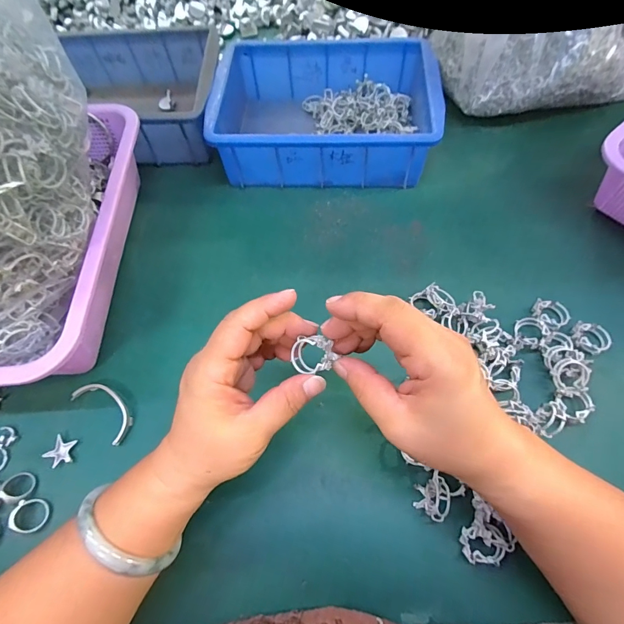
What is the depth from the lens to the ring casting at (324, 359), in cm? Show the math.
Edges: (290, 356), (338, 356)
True size parallel to the image plane ≈ 3.1 cm
Size in pixels = 338 − 290 = 48 px
Focal length ≈ 370 px
Distance from the camera = focal length × true size / size in pixels = 370 × 3.1 / 48 = 23.9 cm
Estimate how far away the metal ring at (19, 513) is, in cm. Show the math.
Edges: (8, 516), (50, 516)
True size parallel to the image plane ≈ 3.2 cm
Size in pixels = 50 − 8 = 42 px
Distance from the camera = focal length × true size / size in pixels = 370 × 3.2 / 42 = 28.2 cm
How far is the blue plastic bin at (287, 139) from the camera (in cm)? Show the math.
Edges: (203, 117), (445, 116)
True size parallel to the image plane ≈ 28.5 cm
Size in pixels = √((445 − 203)² + (117 − 116)²) = 242 px
Distance from the camera = focal length × true size / size in pixels = 370 × 28.5 / 242 = 43.6 cm
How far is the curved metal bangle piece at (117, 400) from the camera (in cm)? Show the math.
Edges: (79, 387), (125, 437)
True size parallel to the image plane ≈ 5.9 cm
Size in pixels = √((125 − 79)² + (437 − 387)²) = 68 px
Distance from the camera = focal length × true size / size in pixels = 370 × 5.9 / 68 = 32.1 cm
